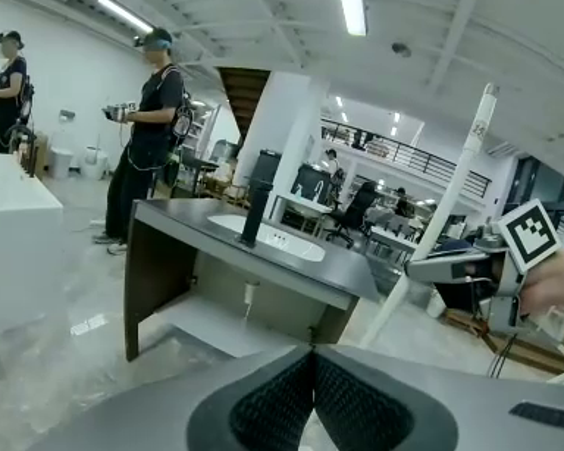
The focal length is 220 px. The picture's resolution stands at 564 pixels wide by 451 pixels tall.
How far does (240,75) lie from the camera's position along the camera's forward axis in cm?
389.4

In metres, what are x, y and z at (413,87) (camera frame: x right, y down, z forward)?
(1.738, -1.933, 2.474)

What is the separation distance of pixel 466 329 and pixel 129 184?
12.817 ft

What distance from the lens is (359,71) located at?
8.990ft

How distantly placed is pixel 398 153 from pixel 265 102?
4.181m

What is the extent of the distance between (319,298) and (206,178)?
3471mm

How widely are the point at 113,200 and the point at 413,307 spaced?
345.0cm

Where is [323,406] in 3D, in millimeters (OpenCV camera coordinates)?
(18, 86, 85)

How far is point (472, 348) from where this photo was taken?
1.649 metres

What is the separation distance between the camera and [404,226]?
3.004m

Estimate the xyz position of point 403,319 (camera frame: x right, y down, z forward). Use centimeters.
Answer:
(127.3, 100.0, 202.5)

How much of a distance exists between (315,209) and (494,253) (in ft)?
8.895

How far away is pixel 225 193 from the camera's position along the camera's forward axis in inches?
140.75

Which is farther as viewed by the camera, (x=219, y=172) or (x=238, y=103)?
(x=238, y=103)

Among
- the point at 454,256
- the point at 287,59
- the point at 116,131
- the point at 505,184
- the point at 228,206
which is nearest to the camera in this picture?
the point at 454,256

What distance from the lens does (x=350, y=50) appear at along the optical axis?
241.9 centimetres

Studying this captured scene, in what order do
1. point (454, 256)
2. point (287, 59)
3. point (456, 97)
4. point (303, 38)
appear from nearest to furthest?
point (454, 256), point (456, 97), point (303, 38), point (287, 59)

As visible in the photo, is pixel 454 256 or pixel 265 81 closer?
pixel 454 256

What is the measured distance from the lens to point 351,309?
555 mm

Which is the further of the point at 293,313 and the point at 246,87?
the point at 246,87

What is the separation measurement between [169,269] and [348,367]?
1.054 meters

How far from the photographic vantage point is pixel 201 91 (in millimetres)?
4835

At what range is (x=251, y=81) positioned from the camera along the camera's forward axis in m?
3.896
